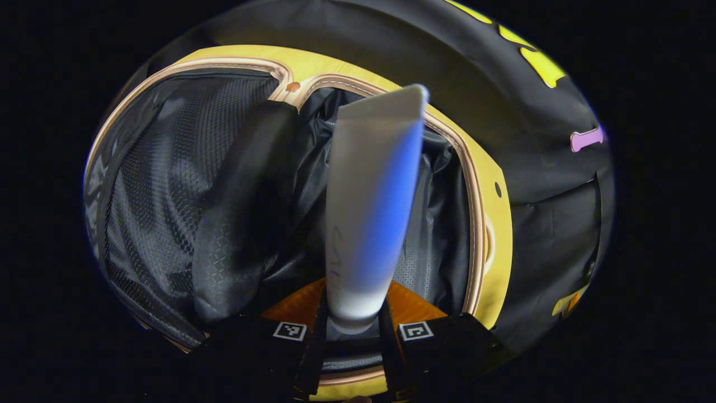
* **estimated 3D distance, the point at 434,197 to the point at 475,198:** 5.9 centimetres
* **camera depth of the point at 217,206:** 7.9 centimetres
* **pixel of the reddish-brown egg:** can't see any reddish-brown egg
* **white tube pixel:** 368,206
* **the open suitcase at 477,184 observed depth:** 17.4 centimetres
